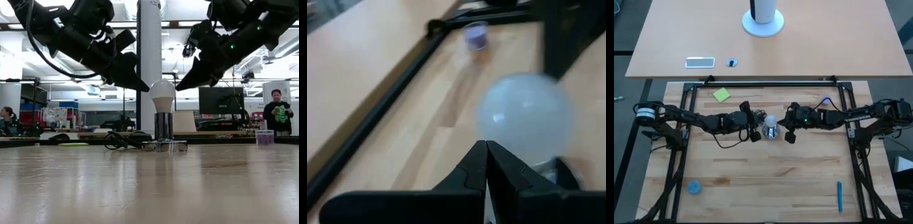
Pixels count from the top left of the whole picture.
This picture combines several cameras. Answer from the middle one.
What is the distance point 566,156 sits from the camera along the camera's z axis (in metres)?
0.225

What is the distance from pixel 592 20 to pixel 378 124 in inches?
13.44

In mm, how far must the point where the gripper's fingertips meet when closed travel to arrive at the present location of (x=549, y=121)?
37

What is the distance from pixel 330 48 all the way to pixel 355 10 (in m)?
0.455

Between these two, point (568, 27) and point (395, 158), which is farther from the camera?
point (395, 158)

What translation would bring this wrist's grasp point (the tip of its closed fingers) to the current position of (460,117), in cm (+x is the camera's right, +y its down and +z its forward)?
(-1.0, -1.1, 21.1)

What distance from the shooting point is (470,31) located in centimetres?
44.2

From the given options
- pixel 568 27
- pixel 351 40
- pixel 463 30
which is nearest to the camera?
pixel 568 27

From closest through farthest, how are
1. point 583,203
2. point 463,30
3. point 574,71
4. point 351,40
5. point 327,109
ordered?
point 583,203 → point 574,71 → point 327,109 → point 463,30 → point 351,40

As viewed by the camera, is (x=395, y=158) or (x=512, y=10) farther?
(x=512, y=10)

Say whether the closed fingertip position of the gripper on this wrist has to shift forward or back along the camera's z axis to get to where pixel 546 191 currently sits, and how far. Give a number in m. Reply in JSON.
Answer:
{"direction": "back", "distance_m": 0.054}

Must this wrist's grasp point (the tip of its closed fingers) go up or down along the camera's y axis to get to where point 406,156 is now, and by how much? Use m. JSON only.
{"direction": "down", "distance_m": 0.045}

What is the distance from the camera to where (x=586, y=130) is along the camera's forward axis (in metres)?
0.238

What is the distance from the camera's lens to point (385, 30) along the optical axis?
690mm

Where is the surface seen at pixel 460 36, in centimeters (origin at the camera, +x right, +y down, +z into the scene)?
(1.0, -19.5, 52.1)

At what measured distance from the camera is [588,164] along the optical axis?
0.211 m

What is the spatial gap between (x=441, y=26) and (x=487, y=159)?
20.66 inches

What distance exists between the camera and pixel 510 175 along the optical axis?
2.61 inches

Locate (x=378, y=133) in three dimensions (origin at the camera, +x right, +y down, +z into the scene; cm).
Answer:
(-13.3, 3.8, 35.1)

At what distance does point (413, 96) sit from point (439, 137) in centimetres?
12.7

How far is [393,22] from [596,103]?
70.1cm

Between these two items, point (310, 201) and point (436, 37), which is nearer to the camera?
point (310, 201)

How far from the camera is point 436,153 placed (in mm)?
285

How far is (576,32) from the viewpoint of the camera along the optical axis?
128 mm

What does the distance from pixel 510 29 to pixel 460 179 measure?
0.479 m

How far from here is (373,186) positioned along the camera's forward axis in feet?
0.918

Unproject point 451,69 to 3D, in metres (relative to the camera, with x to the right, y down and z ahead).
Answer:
(-0.010, -0.087, 0.422)
